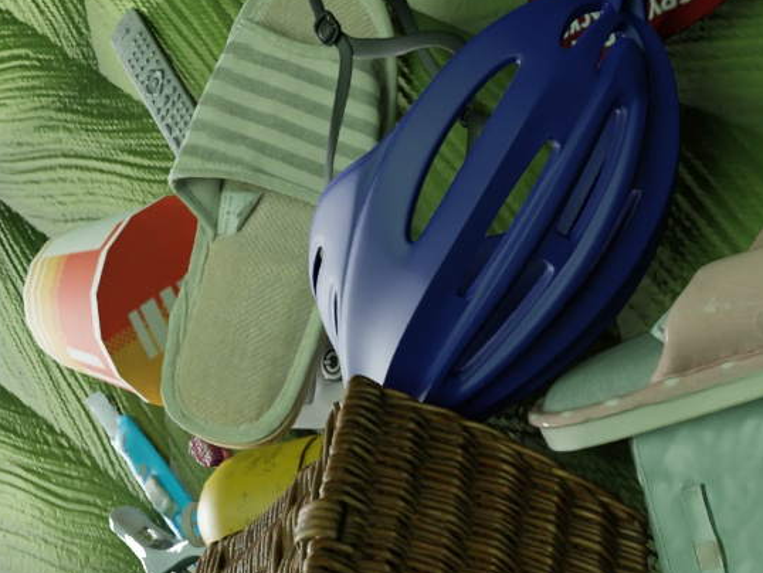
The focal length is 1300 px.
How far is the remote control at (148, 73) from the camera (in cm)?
86.1
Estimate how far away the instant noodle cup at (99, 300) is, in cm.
79.0
